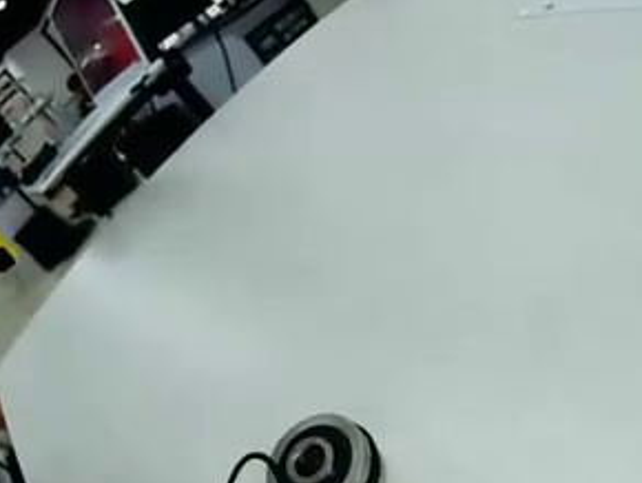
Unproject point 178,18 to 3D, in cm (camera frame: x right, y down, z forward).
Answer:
(-73.0, -120.5, 221.4)

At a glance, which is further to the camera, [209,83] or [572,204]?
[209,83]

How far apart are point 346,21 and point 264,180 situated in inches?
17.58

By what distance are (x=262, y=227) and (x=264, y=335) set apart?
0.366ft

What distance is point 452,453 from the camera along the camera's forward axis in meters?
0.152

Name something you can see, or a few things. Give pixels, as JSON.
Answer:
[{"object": "ring", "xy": [328, 470]}]

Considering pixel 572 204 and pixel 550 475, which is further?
pixel 572 204

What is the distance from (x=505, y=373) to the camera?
0.164 metres

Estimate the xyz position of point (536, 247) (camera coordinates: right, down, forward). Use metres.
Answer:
(0.100, 0.001, 0.201)

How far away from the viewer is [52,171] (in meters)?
0.585

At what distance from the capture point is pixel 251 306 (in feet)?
0.911

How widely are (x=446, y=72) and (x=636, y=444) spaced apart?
13.32 inches

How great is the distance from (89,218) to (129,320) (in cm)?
326.2

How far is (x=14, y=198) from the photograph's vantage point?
280.8 cm

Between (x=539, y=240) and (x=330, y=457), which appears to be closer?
(x=330, y=457)

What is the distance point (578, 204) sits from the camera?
20.4 centimetres

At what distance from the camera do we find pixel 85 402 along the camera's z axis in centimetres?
29.9

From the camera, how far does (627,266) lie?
0.166 m
